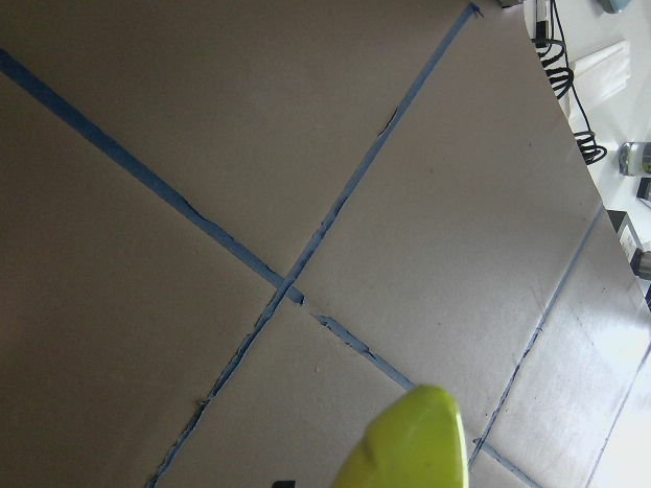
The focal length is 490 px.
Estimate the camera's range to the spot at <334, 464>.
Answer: 47 centimeters
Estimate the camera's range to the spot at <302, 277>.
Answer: 41 centimeters
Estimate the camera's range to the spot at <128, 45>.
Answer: 30 centimeters
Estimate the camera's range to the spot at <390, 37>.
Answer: 43 centimeters
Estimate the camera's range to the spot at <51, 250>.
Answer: 30 centimeters
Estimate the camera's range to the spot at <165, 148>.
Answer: 33 centimeters
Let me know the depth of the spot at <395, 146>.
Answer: 45 centimeters
